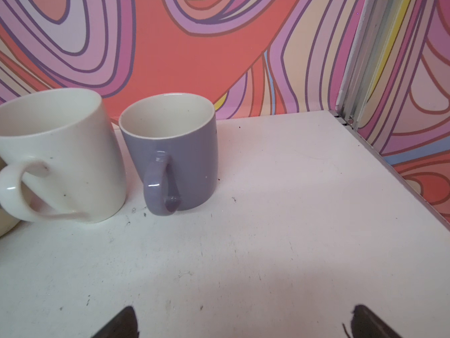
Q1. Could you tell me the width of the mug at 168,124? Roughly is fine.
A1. About 8 cm.

